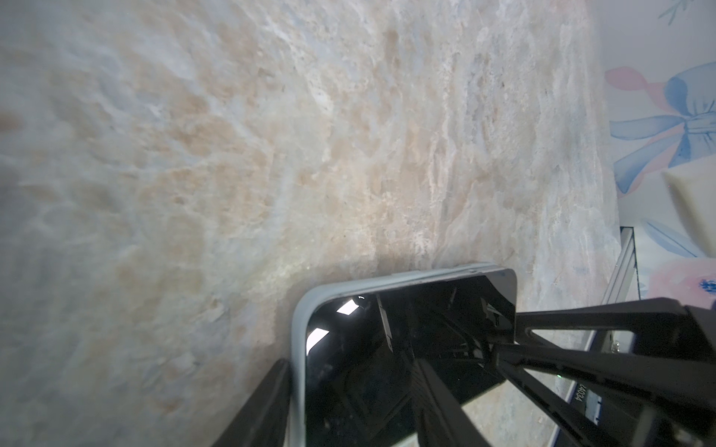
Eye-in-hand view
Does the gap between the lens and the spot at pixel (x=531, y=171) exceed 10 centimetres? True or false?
true
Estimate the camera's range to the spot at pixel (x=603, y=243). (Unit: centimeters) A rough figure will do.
Roughly 34 centimetres.
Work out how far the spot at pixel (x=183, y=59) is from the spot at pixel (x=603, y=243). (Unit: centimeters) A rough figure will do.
Approximately 48 centimetres.
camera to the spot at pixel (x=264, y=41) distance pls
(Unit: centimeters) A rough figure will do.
Around 9 centimetres.
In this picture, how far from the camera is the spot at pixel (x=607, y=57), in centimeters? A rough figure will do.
Somewhere near 36 centimetres.
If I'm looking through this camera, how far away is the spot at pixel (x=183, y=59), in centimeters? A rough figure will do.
It's about 8 centimetres away.
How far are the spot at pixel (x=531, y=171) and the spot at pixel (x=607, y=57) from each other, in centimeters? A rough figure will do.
Roughly 32 centimetres in a straight line.
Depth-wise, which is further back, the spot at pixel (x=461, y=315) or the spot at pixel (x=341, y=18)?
I think the spot at pixel (x=461, y=315).
